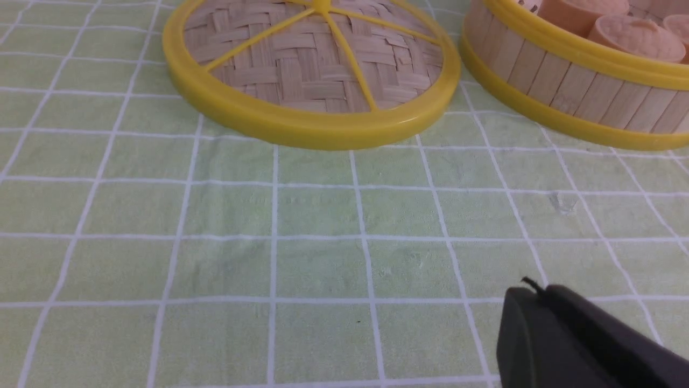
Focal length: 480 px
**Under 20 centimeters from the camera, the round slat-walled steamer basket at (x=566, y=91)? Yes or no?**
No.

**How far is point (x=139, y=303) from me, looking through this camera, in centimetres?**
21.9 centimeters.

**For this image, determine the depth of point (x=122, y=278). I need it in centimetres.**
22.6 centimeters.

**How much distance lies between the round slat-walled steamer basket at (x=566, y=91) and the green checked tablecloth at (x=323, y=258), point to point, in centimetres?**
21.1 centimeters.

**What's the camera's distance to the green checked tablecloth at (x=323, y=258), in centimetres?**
24.9 centimeters.

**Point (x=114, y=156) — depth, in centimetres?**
27.9 centimeters.

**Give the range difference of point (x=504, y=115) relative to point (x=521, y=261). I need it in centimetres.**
9.4 centimeters.

